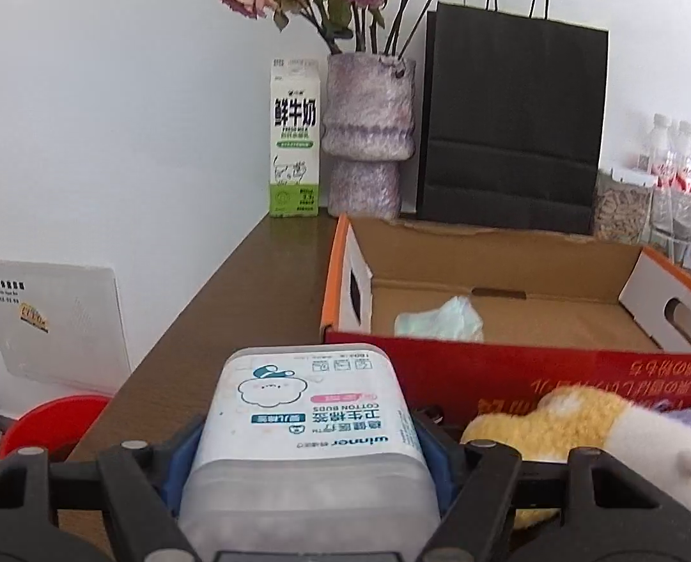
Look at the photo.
Between pixel (257, 109) and pixel (664, 517), what's the distance in mm?

786

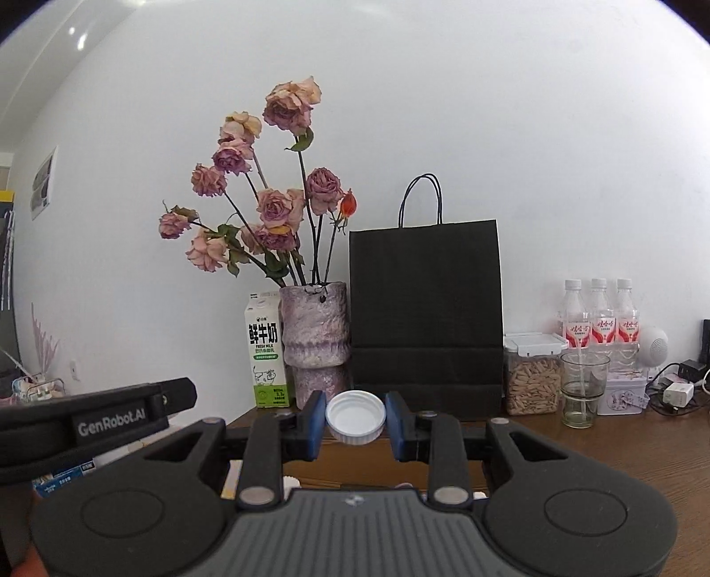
Between pixel (266, 258) and pixel (234, 381), what's the distance in mm?

369

